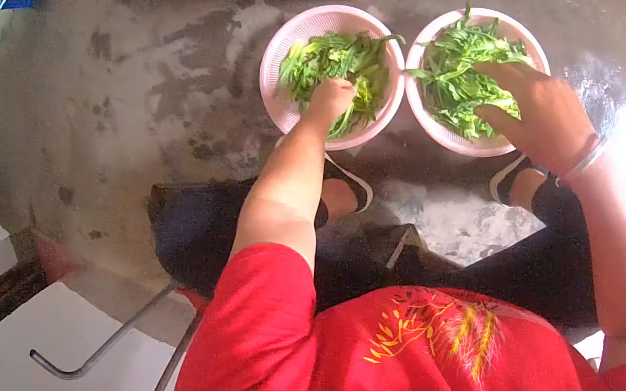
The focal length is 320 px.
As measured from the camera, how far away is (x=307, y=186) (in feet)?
1.231

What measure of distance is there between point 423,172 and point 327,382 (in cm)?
57.0

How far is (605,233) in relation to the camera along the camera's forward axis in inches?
7.09

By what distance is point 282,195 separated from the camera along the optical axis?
34.0cm

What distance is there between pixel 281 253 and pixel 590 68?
2.434 ft

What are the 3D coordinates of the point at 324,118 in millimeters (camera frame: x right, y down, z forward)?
(16, -114, 461)

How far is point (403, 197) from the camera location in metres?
0.708

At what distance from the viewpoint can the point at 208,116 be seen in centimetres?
80.1

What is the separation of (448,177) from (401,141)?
0.433 feet

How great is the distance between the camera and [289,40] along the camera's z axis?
610 mm

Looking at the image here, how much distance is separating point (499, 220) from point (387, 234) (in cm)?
26.9

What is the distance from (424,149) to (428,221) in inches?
6.66

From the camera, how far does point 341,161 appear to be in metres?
0.726

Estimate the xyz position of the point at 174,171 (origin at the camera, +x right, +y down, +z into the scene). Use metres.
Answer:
(-0.416, -0.072, 0.880)

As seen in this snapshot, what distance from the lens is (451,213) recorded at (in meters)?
0.678

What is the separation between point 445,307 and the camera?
24.1cm

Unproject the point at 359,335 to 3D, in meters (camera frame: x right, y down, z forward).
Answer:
(0.032, 0.106, 0.222)
